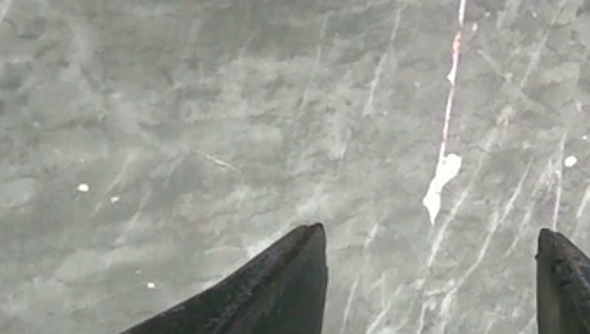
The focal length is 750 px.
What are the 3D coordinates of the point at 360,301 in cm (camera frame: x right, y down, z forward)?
(3.0, 6.0, 33.6)

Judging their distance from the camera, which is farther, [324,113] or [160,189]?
[324,113]

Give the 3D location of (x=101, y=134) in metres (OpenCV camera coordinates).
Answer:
(-0.064, -0.011, 0.276)

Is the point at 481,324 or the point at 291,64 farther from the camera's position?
the point at 481,324

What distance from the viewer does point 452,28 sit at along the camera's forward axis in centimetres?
32.6

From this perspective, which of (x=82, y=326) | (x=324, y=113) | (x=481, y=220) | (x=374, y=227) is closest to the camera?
(x=82, y=326)

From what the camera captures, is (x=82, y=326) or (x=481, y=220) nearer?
(x=82, y=326)

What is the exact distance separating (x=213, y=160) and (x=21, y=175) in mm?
64

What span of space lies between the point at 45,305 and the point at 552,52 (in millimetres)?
246

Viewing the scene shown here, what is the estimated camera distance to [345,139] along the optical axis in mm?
315

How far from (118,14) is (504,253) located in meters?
0.213

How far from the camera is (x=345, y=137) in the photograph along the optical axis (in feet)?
1.033

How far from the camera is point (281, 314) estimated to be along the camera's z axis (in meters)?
0.113

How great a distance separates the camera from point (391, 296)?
343 millimetres

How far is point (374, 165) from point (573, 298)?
0.741 feet

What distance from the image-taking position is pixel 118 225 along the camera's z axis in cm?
28.5

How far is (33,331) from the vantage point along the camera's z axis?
0.281 m

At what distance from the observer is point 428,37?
12.68 inches

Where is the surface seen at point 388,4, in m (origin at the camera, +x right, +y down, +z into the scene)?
(0.039, -0.068, 0.311)

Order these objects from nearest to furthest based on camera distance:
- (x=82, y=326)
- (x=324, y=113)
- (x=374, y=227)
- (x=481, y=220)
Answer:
(x=82, y=326), (x=324, y=113), (x=374, y=227), (x=481, y=220)

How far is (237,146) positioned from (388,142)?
0.222 feet

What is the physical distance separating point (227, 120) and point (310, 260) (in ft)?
0.540

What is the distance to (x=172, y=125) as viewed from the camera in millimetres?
285
